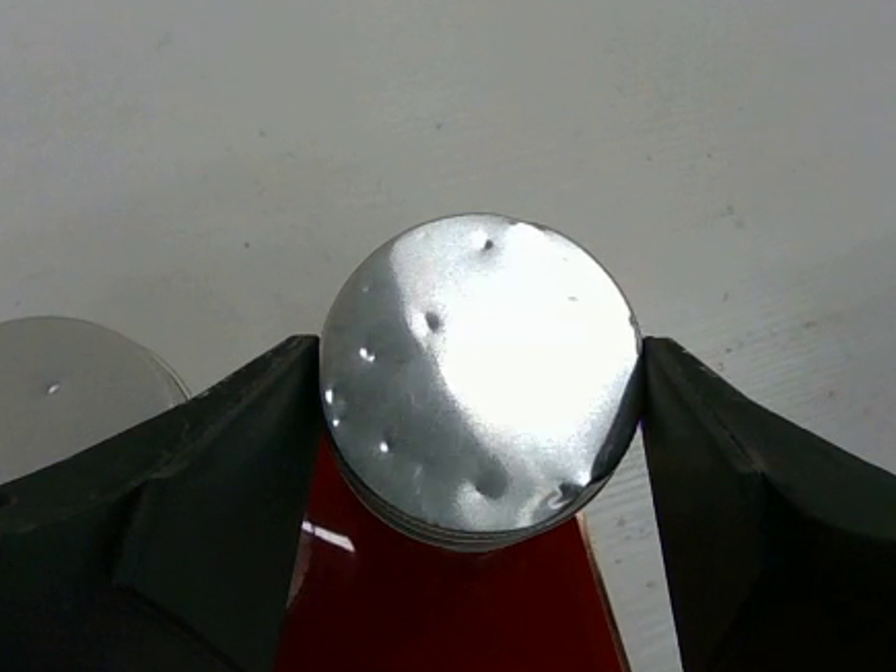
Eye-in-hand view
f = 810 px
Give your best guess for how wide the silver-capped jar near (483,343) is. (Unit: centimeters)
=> 5.4 centimeters.
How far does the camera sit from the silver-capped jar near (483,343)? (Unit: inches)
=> 5.4 inches.
